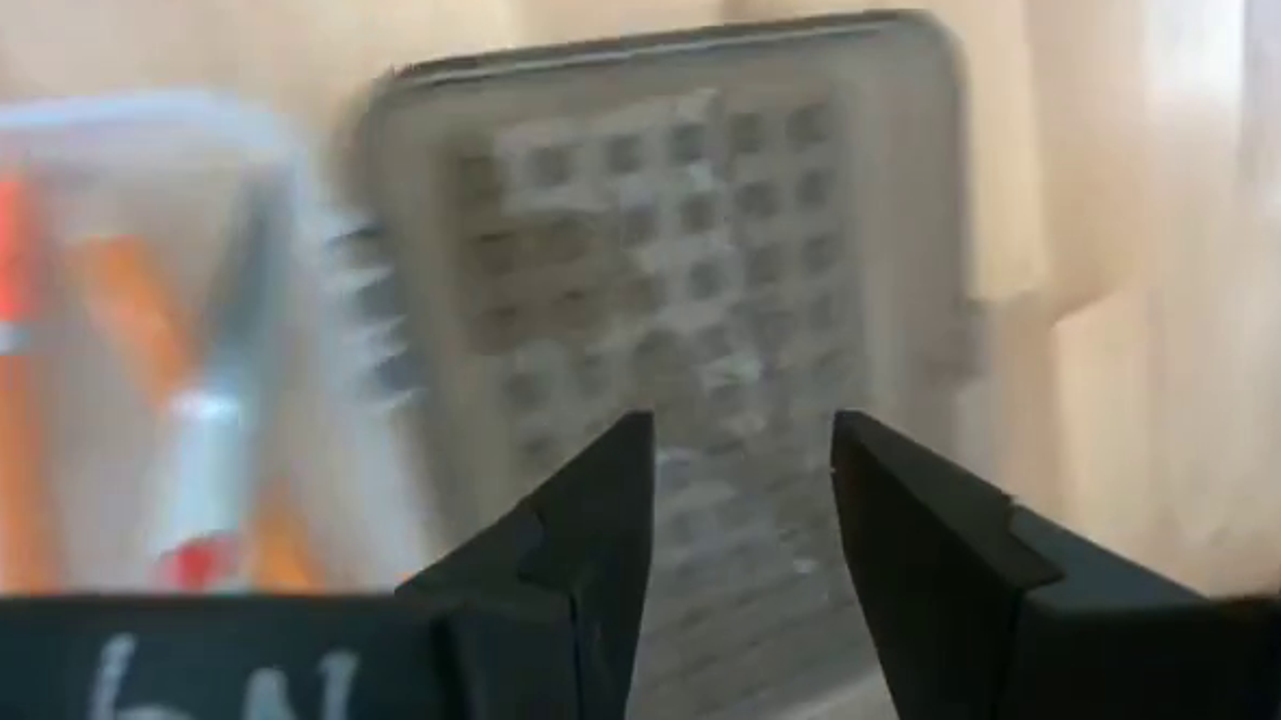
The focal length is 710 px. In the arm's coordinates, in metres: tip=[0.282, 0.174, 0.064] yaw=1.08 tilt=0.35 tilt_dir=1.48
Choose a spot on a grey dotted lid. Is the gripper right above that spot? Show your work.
Grey dotted lid: pixel (670, 243)
Where the gripper would land: (624, 337)
Error right in the picture ~ 0.013 m
Error up in the picture ~ 0.024 m
Picture right, in the arm's axes = (cos(yaw), sin(yaw)) = (cos(1.08), sin(1.08)) = (0.471, 0.882)
Picture up, in the arm's axes = (-sin(yaw), cos(yaw)) = (-0.882, 0.471)
Move = error right * picture right + error up * picture up = 0.013 * (0.471, 0.882) + 0.024 * (-0.882, 0.471) = (-0.015, 0.023) m
New position = tip + move = (0.282, 0.174) + (-0.015, 0.023) = (0.267, 0.197) m
Length of the move = sqrt((-0.015)**2 + 0.023**2) = 0.027 m
Lined up (within 0.02 m)? 0.027 >= 0.02, so no
